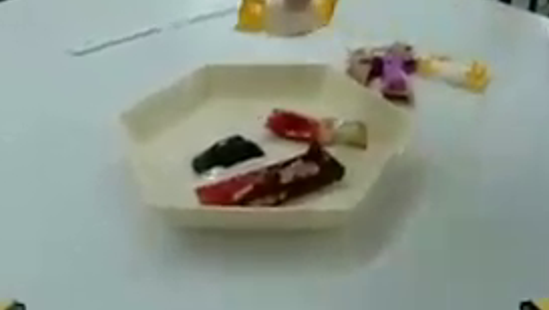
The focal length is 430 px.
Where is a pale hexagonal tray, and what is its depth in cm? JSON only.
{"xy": [220, 101], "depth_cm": 39.1}
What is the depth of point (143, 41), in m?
0.57
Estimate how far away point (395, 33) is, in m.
0.57
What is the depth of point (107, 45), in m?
0.56
